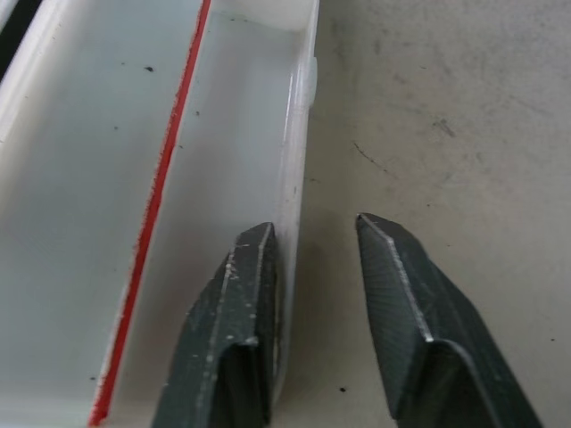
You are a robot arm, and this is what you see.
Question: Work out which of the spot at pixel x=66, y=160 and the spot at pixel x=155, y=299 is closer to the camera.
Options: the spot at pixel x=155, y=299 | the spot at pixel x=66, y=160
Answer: the spot at pixel x=155, y=299

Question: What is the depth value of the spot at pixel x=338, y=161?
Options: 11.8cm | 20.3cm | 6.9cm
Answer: 11.8cm

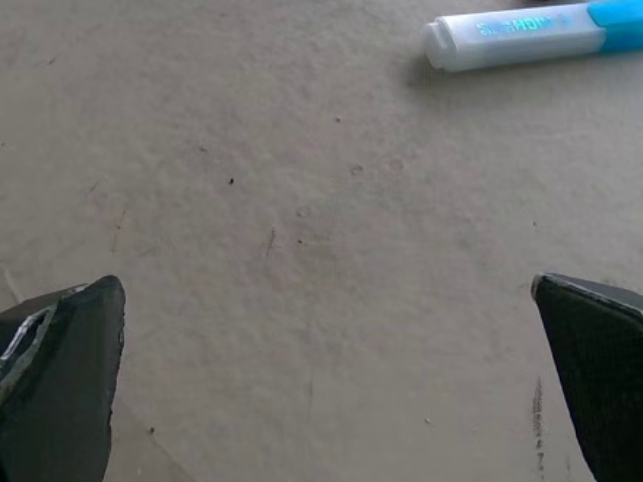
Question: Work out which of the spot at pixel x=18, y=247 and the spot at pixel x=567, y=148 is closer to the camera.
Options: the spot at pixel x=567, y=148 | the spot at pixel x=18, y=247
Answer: the spot at pixel x=18, y=247

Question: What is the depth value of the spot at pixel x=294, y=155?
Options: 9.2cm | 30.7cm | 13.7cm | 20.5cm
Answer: 20.5cm

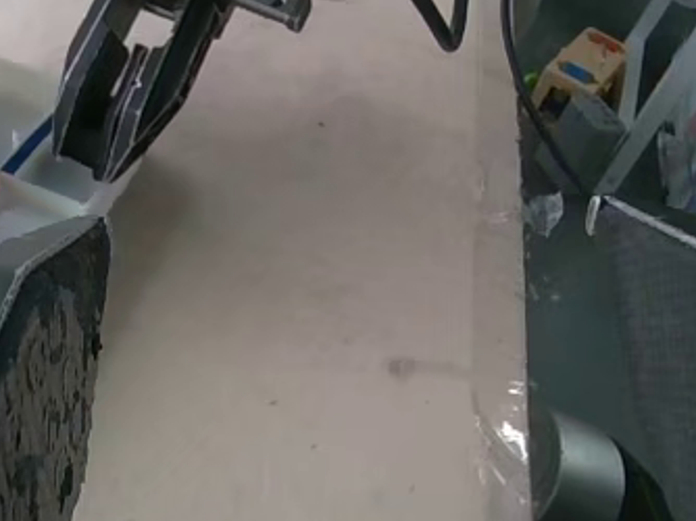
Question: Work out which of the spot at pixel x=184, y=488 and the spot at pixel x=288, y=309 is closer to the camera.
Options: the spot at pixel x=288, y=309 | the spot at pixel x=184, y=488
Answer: the spot at pixel x=184, y=488

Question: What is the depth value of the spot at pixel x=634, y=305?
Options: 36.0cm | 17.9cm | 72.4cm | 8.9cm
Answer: 8.9cm

